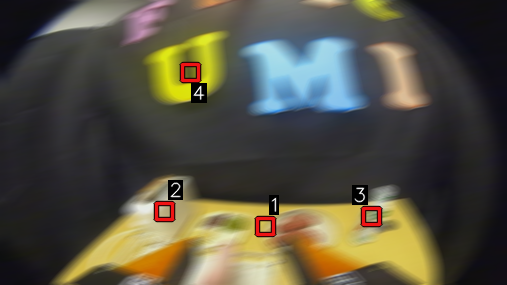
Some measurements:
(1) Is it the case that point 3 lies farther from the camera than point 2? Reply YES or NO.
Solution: NO
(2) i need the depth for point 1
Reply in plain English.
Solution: I'd estimate 0.495 m.
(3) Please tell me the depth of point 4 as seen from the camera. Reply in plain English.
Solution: The depth is 0.612 m.
